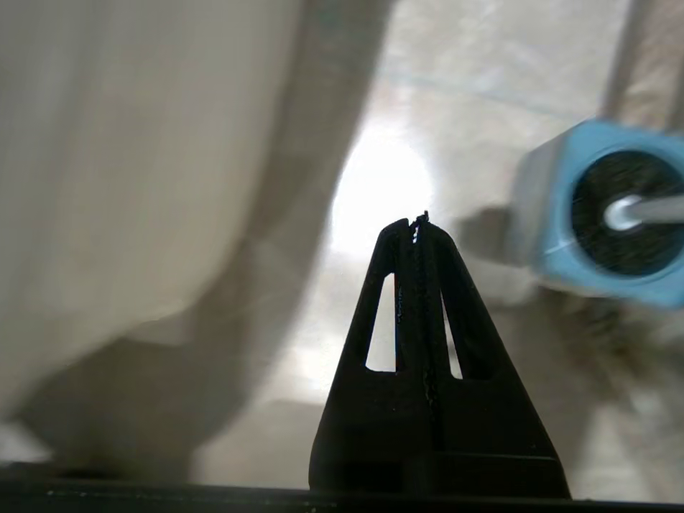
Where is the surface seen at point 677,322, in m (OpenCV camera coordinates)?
(0.218, 0.043, 0.286)

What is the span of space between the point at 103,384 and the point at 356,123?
0.375 metres

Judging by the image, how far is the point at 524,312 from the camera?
1.483 feet

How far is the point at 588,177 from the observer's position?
267 mm

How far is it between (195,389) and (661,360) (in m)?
0.417

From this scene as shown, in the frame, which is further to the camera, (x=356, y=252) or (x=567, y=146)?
(x=356, y=252)

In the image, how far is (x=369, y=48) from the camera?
1.475ft

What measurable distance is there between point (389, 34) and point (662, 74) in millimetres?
239

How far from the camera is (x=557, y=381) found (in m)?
0.453

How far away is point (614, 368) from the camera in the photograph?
400 millimetres

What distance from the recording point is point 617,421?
0.425m

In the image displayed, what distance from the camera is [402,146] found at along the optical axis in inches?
17.88

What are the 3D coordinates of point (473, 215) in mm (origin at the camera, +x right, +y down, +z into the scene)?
(129, -40, 449)

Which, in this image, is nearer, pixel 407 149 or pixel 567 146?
pixel 567 146

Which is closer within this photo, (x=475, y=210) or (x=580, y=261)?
(x=580, y=261)

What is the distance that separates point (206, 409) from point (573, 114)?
0.465m

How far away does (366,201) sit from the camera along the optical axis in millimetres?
466

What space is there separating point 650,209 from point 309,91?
1.074 feet

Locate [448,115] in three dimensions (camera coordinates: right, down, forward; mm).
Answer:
(104, -137, 443)

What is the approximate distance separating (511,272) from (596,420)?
17.0 cm

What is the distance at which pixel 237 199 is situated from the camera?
471 millimetres
